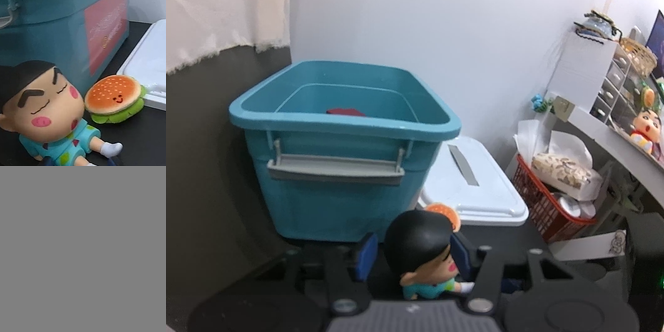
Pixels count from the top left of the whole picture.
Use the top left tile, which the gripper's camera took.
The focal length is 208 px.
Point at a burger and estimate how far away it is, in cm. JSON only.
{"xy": [114, 97], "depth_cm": 19.9}
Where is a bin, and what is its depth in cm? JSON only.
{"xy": [57, 18], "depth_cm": 16.8}
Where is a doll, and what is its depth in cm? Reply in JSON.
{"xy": [54, 116], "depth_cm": 14.8}
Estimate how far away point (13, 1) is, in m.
0.15
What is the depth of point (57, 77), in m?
0.15
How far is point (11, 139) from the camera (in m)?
0.22
